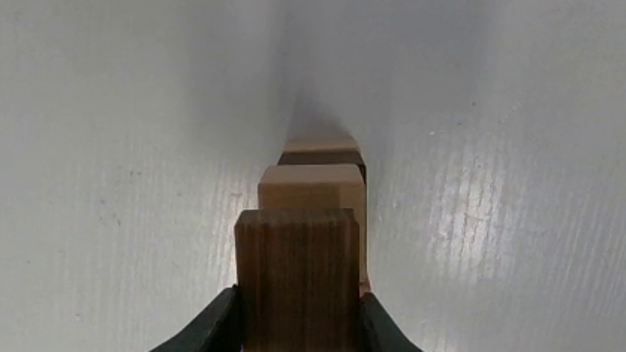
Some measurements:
Measured only along the gripper's pointing direction, how far away from the fingertips is the brown block at [297, 255]? (in inches)
0.2 inches
